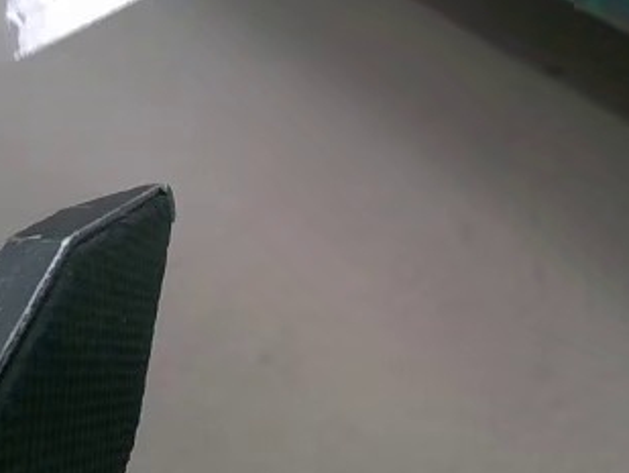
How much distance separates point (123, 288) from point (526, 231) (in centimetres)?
10.7

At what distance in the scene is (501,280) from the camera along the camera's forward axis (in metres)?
0.17

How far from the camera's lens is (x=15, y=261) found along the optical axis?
0.08 m

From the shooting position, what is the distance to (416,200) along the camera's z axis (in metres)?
0.18

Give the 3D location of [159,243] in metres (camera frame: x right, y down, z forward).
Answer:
(-0.019, 0.001, 0.101)

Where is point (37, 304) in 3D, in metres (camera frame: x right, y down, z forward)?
(-0.023, 0.006, 0.070)

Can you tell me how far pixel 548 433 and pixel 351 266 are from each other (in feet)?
0.17

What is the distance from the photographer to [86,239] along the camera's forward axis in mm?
80

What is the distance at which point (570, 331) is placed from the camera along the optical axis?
156 millimetres

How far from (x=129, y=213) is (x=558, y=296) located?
0.10m

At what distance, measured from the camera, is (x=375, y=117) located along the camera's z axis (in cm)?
19.1

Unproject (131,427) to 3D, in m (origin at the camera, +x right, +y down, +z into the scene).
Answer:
(-0.019, 0.020, 0.089)

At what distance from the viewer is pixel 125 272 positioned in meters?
0.09

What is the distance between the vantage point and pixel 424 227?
17.3 centimetres

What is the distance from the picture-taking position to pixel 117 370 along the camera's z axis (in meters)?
0.08
